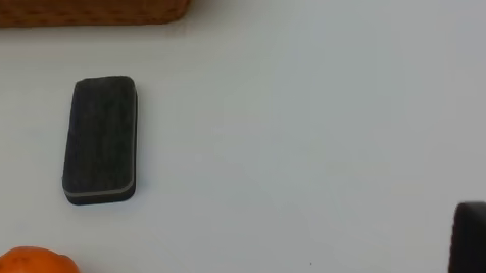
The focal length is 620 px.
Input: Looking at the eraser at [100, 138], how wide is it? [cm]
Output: 5.0 centimetres
